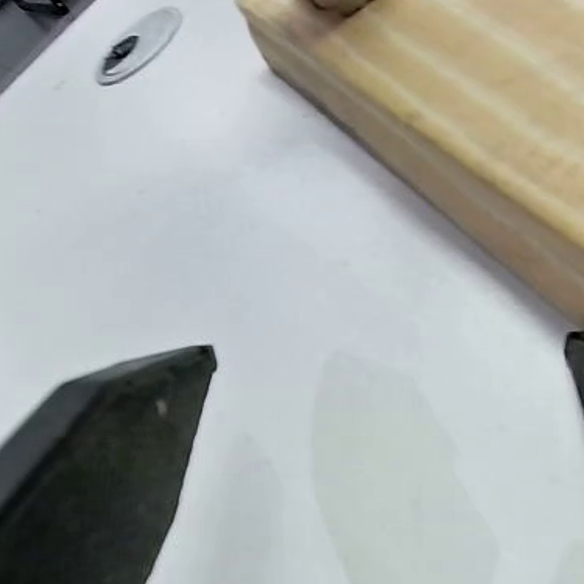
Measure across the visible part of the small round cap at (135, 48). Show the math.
Real span ≈ 6.3 cm
Opposite edges: (101, 83), (176, 8)
Span in pixels = √((176 − 101)² + (83 − 8)²) = 106 px
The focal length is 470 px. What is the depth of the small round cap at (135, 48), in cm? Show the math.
Depth = focal length × real span / span in pixels = 470 × 6.3 / 106 = 27.9 cm
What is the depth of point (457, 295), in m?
0.121
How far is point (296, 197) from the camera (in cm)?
16.0
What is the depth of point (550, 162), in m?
0.092
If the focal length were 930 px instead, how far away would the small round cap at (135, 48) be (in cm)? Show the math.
Depth = focal length × real span / span in pixels = 930 × 6.3 / 106 = 55.3 cm
